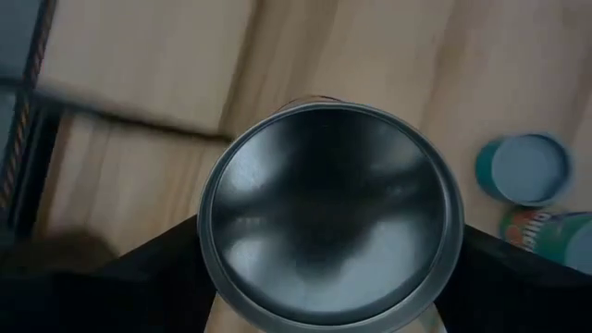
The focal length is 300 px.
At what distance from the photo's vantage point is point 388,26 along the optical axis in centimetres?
29.3

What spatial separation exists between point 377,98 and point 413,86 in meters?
0.036

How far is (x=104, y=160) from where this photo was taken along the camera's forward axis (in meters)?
0.333

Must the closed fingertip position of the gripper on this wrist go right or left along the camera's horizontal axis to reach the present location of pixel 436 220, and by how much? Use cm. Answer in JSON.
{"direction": "right", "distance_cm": 2.4}

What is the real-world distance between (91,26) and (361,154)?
323 millimetres

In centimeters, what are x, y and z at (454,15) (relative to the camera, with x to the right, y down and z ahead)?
(15.0, -14.8, 28.5)

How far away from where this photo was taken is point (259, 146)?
0.078 metres

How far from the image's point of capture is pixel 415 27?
0.949ft

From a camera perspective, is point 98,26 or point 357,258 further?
point 98,26

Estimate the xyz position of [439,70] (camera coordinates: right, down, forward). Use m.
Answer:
(0.137, -0.096, 0.287)

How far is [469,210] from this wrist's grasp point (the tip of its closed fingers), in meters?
0.236

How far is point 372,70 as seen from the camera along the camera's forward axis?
0.968 feet

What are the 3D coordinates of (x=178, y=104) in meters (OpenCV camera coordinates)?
(-0.109, -0.060, 0.272)

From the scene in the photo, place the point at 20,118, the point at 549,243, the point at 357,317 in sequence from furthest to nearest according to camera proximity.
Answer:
the point at 20,118 → the point at 549,243 → the point at 357,317

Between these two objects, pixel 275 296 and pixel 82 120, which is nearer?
pixel 275 296

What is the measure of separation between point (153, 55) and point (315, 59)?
0.154 metres

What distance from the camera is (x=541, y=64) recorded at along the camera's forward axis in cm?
27.6

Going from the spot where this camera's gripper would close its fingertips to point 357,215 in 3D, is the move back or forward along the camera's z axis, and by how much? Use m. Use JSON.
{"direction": "back", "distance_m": 0.033}

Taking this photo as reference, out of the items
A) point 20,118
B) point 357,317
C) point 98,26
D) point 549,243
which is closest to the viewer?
point 357,317

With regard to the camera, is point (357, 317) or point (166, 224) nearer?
point (357, 317)

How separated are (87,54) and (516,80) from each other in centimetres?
40.7

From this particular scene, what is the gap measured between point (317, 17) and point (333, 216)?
0.913ft

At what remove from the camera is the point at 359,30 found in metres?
0.296

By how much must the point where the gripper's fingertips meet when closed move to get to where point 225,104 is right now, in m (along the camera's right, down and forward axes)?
(-0.076, -0.078, 0.160)

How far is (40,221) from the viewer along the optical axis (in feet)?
1.125

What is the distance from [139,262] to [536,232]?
0.964 feet

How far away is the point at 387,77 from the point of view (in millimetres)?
294
